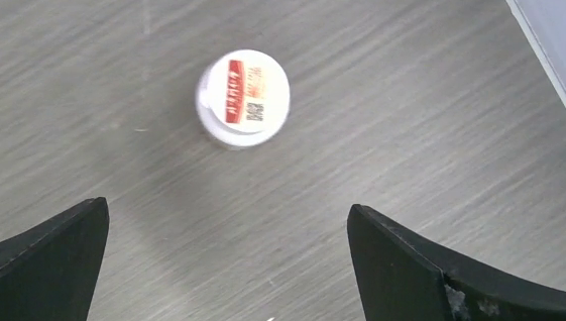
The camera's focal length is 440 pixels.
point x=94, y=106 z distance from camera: 29.5 centimeters
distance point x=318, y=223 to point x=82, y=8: 22.8 centimeters
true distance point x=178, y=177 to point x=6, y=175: 12.0 centimeters
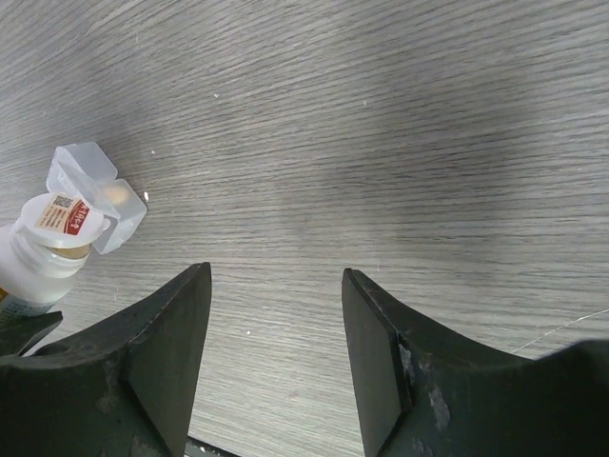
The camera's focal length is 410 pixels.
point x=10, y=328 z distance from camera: 20.0 centimeters
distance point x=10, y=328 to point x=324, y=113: 18.9 centimeters
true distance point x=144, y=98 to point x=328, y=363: 16.4 centimeters
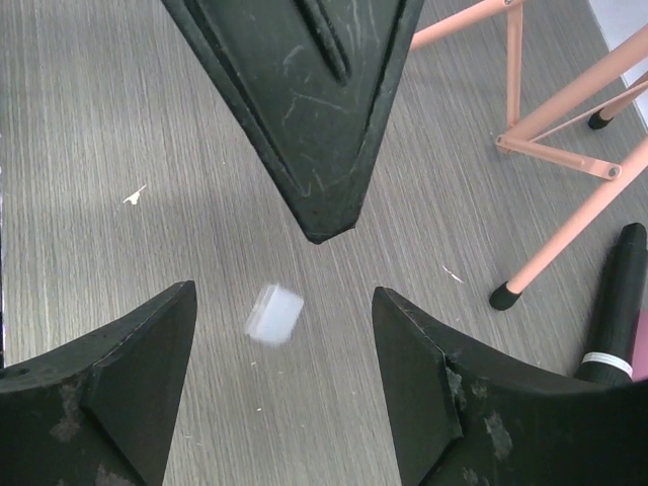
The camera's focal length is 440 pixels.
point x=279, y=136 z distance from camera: 9.5 centimeters
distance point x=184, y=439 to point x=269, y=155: 28.3 centimeters
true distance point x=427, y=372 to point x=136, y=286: 29.3 centimeters
